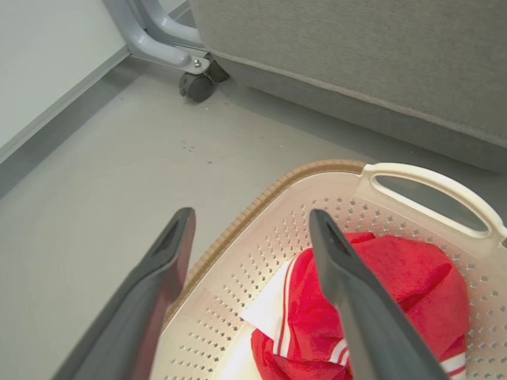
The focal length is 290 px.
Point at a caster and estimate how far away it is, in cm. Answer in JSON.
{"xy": [195, 84], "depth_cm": 56.0}
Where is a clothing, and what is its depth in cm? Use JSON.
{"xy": [299, 346], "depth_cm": 27.6}
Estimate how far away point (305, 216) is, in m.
0.298
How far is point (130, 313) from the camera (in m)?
0.068
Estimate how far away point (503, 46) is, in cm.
22.6
